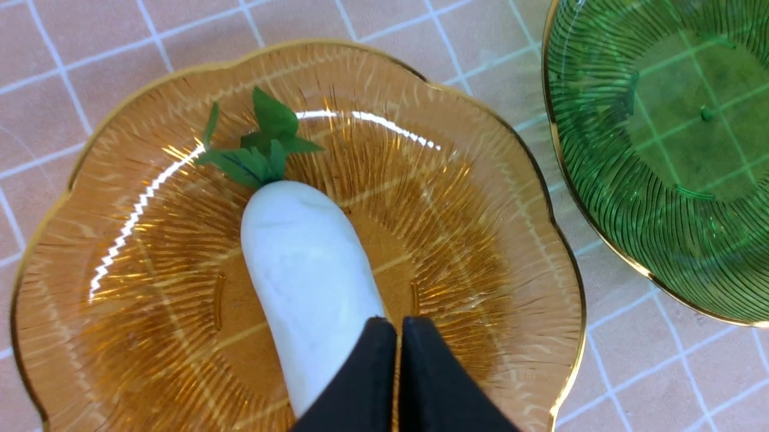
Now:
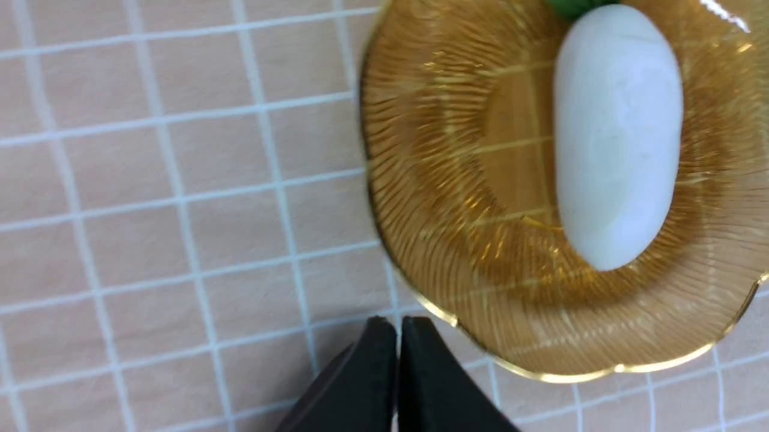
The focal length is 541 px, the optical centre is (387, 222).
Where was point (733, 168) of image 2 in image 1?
[508, 281]
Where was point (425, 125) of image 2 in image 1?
[147, 339]
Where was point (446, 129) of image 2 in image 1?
[175, 335]
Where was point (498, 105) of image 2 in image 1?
[231, 291]
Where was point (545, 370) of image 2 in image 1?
out of view
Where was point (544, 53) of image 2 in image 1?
hidden
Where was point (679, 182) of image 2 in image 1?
[458, 311]
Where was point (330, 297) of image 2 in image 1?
out of view
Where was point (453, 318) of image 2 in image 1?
out of view
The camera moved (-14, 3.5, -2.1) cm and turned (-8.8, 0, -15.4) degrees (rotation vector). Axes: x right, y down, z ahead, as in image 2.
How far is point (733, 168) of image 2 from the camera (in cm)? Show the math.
In image 1: (508, 281)
Lens distortion: small
Corrected for the turn = (508, 281) rotated by (8.8, 0, 15.4) degrees = (498, 228)
Parallax in x = 498 - 733 = -235 px
Pixels from centre = 498 - 387 = 111 px
Depth = (focal length · move right - pixels from centre · move ahead) / parallax = (541 · (-14) - 111 · (-2.1)) / (-235) = (-7574 - (-233.1)) / (-235) = -7340.9 / (-235) = 31.2 cm
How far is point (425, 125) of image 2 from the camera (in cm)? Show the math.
In image 1: (147, 339)
Lens distortion: small
Corrected for the turn = (147, 339) rotated by (8.8, 0, 15.4) degrees = (139, 189)
Parallax in x = 139 - 425 = -286 px
Pixels from centre = 139 - 387 = -248 px
Depth = (focal length · move right - pixels from centre · move ahead) / parallax = (541 · (-14) - (-248) · (-2.1)) / (-286) = (-7574 - 520.8) / (-286) = -8094.8 / (-286) = 28.3 cm
